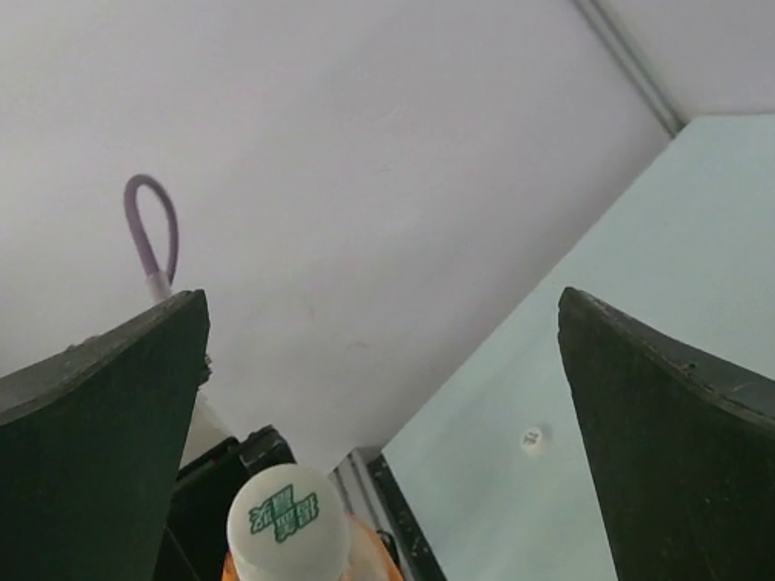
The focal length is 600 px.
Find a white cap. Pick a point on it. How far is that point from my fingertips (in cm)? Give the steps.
Where the fingertips would meet: pixel (381, 303), depth ≈ 14.9 cm
White cap: pixel (289, 523), depth ≈ 15.8 cm
Ahead = object depth − fingertip depth = 15.8 − 14.9 = 0.9 cm
Right of the fingertips ≈ -2.4 cm
Down from the fingertips ≈ 5.9 cm
Distance = √(ahead² + right² + down²) = √(0.9² + (-2.4)² + 5.9²) = 6.4 cm
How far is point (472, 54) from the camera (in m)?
0.883
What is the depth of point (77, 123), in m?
0.764
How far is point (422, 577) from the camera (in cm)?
65.1
